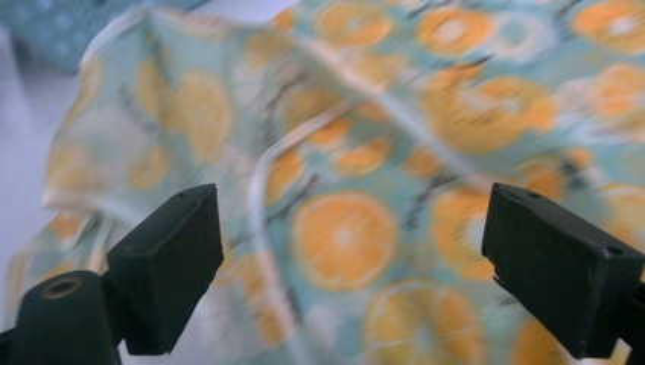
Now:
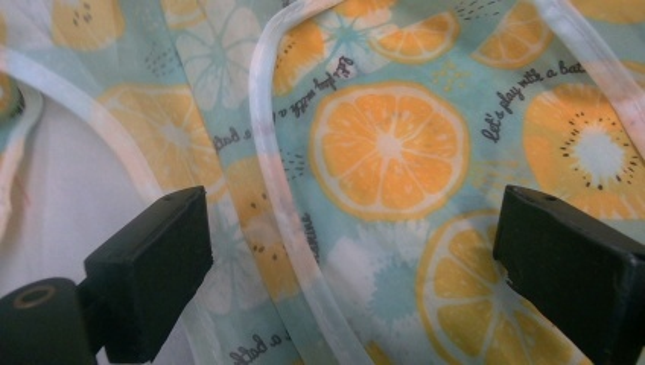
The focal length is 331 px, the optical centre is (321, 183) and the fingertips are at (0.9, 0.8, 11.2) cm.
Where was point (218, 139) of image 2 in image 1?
[231, 240]
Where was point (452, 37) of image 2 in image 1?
[386, 154]
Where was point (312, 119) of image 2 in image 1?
[292, 222]
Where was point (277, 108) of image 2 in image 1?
[268, 216]
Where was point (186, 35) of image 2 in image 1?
[208, 168]
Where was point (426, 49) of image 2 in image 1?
[369, 164]
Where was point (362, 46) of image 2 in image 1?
[325, 165]
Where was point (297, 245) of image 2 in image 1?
[284, 310]
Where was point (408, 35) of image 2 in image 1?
[357, 155]
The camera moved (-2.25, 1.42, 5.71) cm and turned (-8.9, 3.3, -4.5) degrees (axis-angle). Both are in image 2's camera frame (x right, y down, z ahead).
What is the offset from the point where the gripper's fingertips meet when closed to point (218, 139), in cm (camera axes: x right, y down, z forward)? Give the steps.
Match in image 1: (231, 240)
Lens distortion: small
Corrected for the turn = (231, 240) rotated by (8.9, -3.3, 4.5) degrees = (209, 181)
Shift in y = 181 - 139 = 42 px
Pixels from centre = 181 - 183 = -2 px
Depth = (focal length × move down - pixels from centre × move ahead) / shift = (331 × 1.42 - (-2) × 5.71) / 42 = (470.02 - (-11.42)) / 42 = 481.44 / 42 = 11.5 cm
Right of the camera = (x - centre x) × depth / focal length = (218 - 321) × 11.5 / 331 = -3.6 cm
Down from the camera = (y - centre y) × depth / focal length = (139 - 183) × 11.5 / 331 = -1.5 cm
Offset = (right, down, depth) - fingertips = (-3.6, -1.5, 11.5) - (0.9, 0.8, 11.2) = (-4.5, -2.3, 0.3) cm
Between the fingers? no
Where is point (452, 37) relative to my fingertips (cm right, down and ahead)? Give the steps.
Match in image 1: (386, 154)
Lens distortion: small
Corrected for the turn = (386, 154) rotated by (8.9, -3.3, 4.5) degrees = (372, 106)
Shift in x = 372 - 452 = -80 px
Pixels from centre = 372 - 321 = 51 px
Depth = (focal length × move right - pixels from centre × move ahead) / shift = (331 × (-2.25) - 51 × 5.71) / (-80) = (-744.75 - 291.21) / (-80) = -1035.96 / (-80) = 12.9 cm
Right of the camera = (x - centre x) × depth / focal length = (452 - 321) × 12.9 / 331 = 5.1 cm
Down from the camera = (y - centre y) × depth / focal length = (37 - 183) × 12.9 / 331 = -5.7 cm
Offset = (right, down, depth) - fingertips = (5.1, -5.7, 12.9) - (0.9, 0.8, 11.2) = (4.2, -6.5, 1.7) cm
Between the fingers? no
